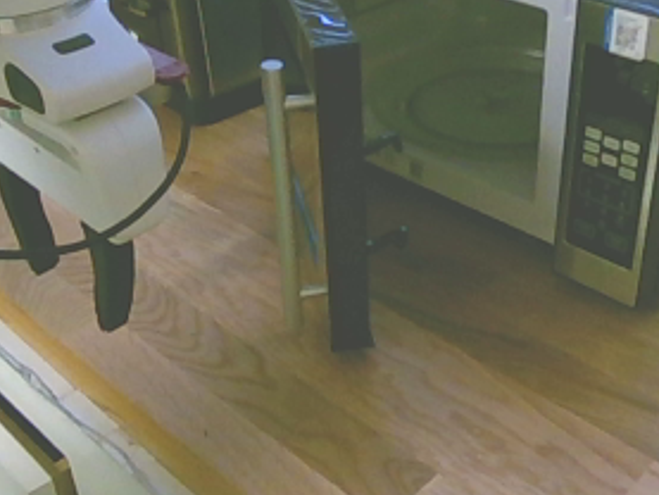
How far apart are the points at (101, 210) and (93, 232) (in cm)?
4.4
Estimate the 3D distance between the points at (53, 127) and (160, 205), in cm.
7.3
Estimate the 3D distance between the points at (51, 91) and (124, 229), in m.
0.088
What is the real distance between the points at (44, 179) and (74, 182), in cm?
4.0
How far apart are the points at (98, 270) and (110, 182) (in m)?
0.094
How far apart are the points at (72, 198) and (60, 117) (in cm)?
7.5
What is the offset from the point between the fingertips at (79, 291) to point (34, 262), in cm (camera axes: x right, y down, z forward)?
-3.6, -1.8, 1.2
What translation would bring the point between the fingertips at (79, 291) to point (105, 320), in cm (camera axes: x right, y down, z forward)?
3.0, 1.3, -3.8
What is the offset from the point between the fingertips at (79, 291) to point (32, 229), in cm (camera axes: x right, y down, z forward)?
-3.3, -4.2, 0.0
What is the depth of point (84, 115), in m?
0.493
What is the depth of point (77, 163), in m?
0.523
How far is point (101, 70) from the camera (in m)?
0.495
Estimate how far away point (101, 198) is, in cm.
50.7
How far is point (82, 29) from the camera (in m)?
0.514
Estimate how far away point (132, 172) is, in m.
0.512
